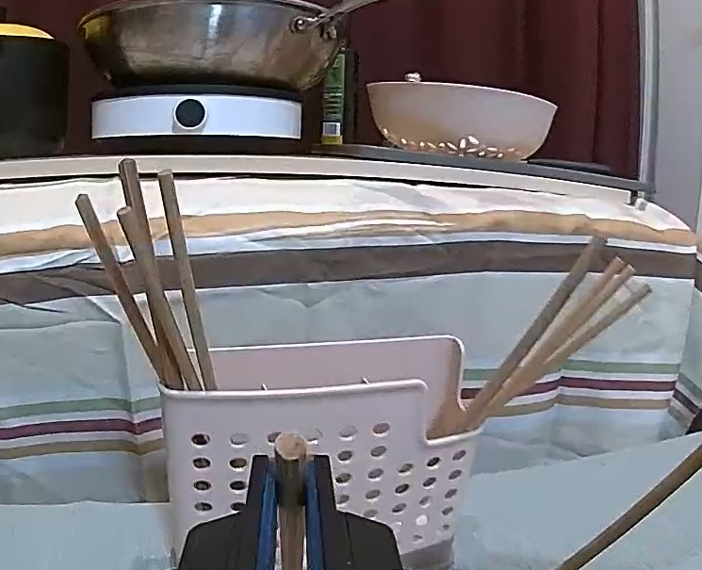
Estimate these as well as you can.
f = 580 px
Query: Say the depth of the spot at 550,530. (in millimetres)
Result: From where the picture was taken, the spot at 550,530 is about 393 millimetres away.
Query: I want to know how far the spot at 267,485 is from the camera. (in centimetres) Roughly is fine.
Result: The depth of the spot at 267,485 is 11 centimetres.
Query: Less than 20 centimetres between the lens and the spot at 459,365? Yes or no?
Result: no
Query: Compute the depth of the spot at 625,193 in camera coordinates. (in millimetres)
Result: The distance between the lens and the spot at 625,193 is 669 millimetres.
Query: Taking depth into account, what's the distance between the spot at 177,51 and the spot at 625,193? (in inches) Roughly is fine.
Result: A string stretched from the spot at 177,51 to the spot at 625,193 would measure 21 inches.
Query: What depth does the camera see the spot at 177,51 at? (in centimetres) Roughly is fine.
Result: The depth of the spot at 177,51 is 54 centimetres.
